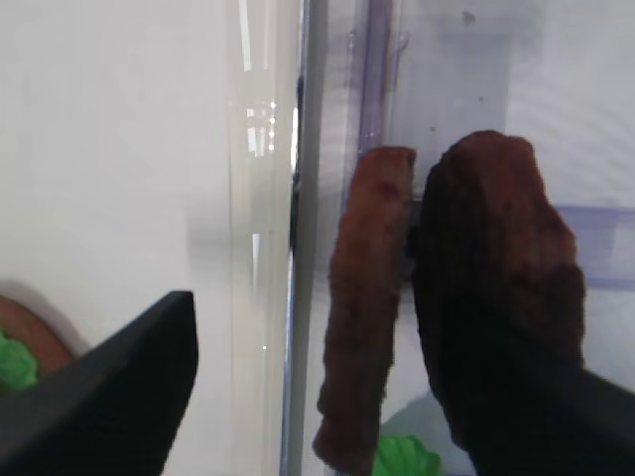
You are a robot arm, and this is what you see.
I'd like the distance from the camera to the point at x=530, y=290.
Looks like 9.9 centimetres.
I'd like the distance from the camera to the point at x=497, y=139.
Looks like 12.9 centimetres.
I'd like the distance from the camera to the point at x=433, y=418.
Looks like 21.7 centimetres.
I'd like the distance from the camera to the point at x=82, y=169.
Looks like 18.2 centimetres.
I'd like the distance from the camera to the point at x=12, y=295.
Looks like 19.2 centimetres.
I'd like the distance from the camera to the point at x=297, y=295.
Looks like 19.8 centimetres.
